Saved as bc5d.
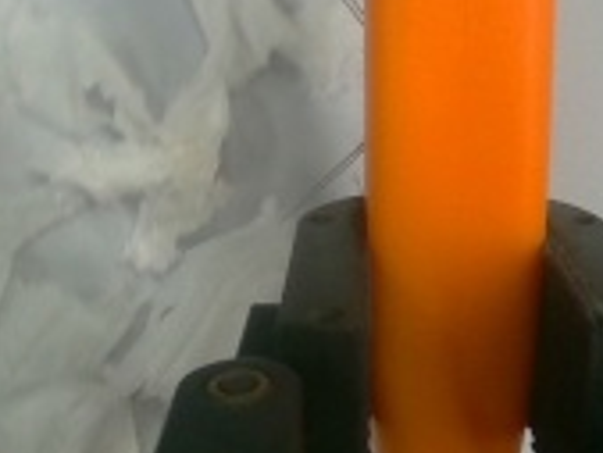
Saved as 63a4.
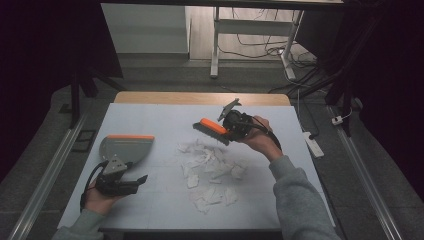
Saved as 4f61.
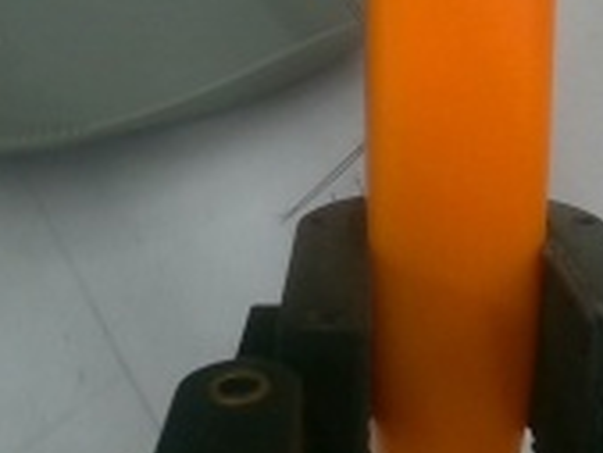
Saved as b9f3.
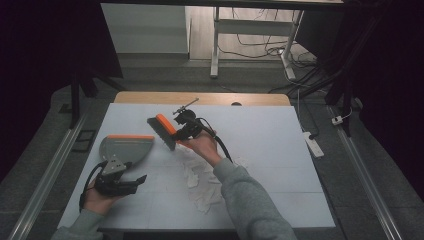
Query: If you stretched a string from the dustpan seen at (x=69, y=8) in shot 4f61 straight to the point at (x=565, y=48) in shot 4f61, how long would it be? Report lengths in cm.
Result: 15.2
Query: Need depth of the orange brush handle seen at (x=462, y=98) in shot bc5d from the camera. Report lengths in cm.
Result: 8.6
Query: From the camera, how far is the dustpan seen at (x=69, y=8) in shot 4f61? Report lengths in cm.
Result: 25.0
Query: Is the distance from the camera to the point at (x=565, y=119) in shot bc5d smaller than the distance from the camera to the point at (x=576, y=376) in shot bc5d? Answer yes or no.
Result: no
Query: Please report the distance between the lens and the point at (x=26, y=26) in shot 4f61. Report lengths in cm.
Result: 25.2
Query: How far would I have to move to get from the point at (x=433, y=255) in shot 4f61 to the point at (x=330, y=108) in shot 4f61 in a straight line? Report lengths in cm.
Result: 12.5
